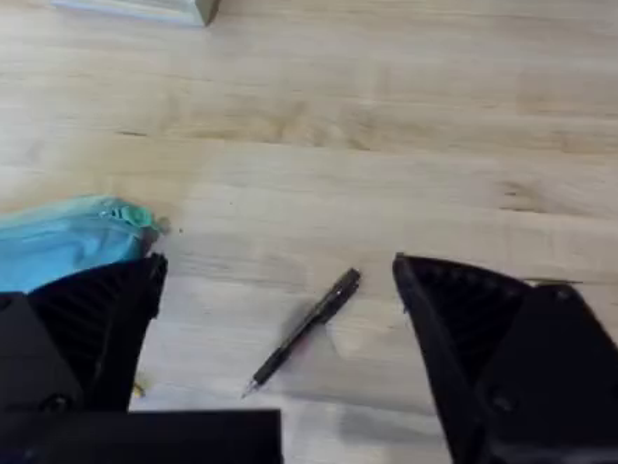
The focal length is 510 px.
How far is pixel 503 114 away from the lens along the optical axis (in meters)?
0.482

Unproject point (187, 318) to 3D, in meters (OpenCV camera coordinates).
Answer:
(-0.111, 0.079, 0.462)

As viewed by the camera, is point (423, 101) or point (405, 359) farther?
point (423, 101)

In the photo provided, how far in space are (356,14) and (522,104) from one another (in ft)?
0.598

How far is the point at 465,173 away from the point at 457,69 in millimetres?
104

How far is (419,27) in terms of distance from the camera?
20.03 inches

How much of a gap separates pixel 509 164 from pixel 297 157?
0.191 m

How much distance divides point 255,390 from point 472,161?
0.281 m

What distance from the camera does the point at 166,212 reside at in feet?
1.589

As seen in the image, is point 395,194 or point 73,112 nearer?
point 395,194

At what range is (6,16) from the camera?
548 mm

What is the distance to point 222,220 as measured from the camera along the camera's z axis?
0.479 meters

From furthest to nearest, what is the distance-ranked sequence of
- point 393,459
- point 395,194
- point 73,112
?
point 73,112, point 395,194, point 393,459

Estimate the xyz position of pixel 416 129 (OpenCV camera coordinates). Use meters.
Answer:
(0.100, -0.096, 0.485)

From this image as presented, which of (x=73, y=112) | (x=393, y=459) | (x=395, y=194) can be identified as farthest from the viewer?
(x=73, y=112)

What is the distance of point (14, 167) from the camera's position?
1.659 feet

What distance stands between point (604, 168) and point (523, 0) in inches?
7.16

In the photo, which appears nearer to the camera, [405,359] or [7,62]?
[405,359]

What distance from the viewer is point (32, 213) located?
41.9 cm

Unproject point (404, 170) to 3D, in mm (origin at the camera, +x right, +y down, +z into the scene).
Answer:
(87, -57, 477)

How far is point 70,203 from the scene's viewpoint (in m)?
0.432

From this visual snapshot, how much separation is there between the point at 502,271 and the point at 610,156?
0.142 m

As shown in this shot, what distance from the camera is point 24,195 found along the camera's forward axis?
19.61 inches
